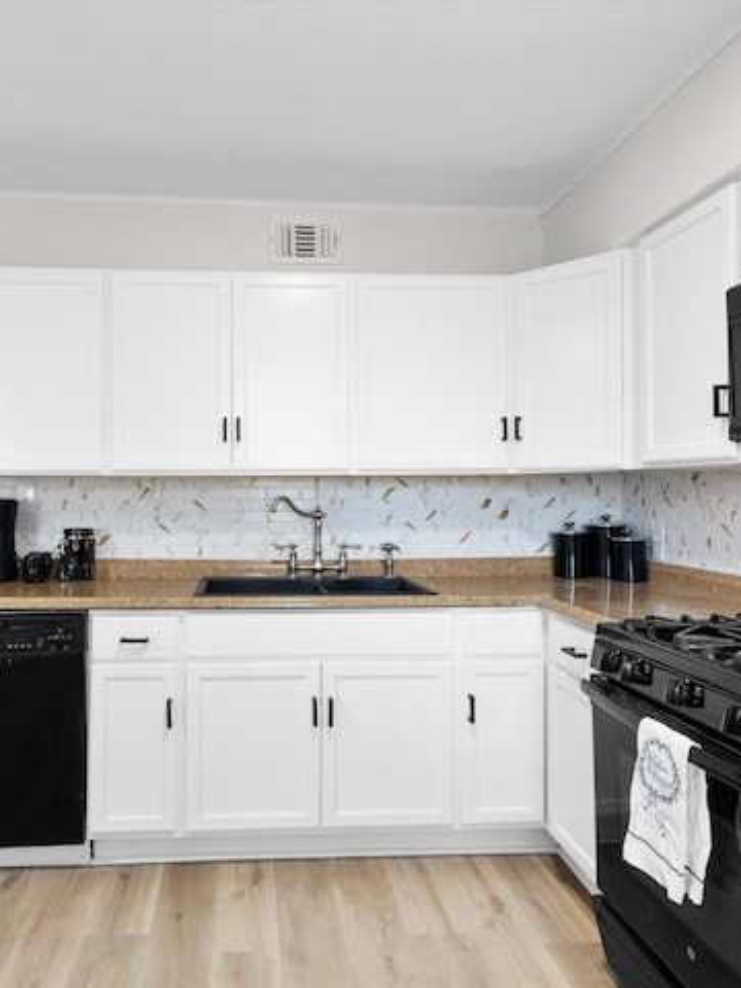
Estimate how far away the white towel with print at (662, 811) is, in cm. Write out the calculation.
Endpoints: (686, 736), (668, 898)
True span ≈ 32.5 cm
Apparent span = √((686 - 668)² + (898 - 736)²) = 163 px
Focal length ≈ 840 px
Distance from the camera = focal length × true span / apparent span = 840 × 32.5 / 163 = 167.5 cm
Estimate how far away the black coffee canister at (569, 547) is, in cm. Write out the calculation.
Endpoints: (568, 521), (568, 580)
True span ≈ 23.7 cm
Apparent span = 580 - 521 = 59 px
Distance from the camera = focal length × true span / apparent span = 840 × 23.7 / 59 = 337.4 cm
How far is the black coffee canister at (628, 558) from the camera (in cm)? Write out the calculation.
Endpoints: (630, 533), (630, 584)
True span ≈ 19.2 cm
Apparent span = 584 - 533 = 51 px
Distance from the camera = focal length × true span / apparent span = 840 × 19.2 / 51 = 316.2 cm
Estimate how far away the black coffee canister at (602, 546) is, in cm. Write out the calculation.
Endpoints: (607, 514), (607, 578)
True span ≈ 25.2 cm
Apparent span = 578 - 514 = 64 px
Distance from the camera = focal length × true span / apparent span = 840 × 25.2 / 64 = 330.8 cm
